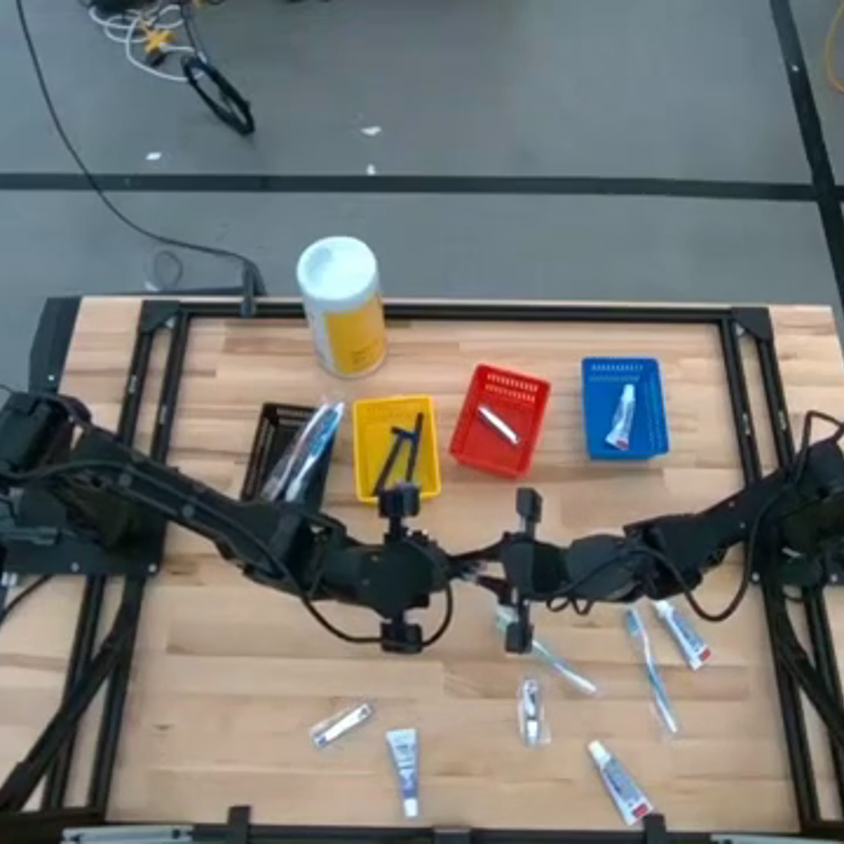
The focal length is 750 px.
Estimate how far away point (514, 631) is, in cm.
80.2
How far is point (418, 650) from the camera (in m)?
0.805
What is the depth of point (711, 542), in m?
0.752
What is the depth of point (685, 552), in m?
0.767
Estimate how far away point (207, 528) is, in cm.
69.1
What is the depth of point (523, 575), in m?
0.765
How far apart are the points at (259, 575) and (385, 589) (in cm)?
12.2
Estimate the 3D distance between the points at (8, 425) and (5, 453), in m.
0.027
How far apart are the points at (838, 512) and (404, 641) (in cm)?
49.8
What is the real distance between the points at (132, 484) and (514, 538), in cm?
40.6
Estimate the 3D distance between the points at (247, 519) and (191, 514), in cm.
5.1
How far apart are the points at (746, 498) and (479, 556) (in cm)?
29.6
